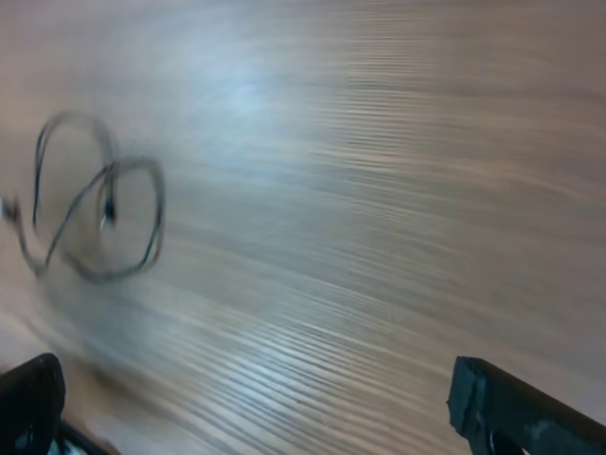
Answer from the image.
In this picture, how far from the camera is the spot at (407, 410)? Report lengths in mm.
The spot at (407, 410) sits about 283 millimetres away.

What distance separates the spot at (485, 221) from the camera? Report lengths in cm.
That's 24.9 centimetres.

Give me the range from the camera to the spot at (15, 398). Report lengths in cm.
Roughly 7.2 centimetres from the viewpoint.

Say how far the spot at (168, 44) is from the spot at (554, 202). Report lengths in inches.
About 12.2 inches, straight-line.

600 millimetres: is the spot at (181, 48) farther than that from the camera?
nope

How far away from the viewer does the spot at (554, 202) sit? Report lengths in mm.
Depth: 233 millimetres.

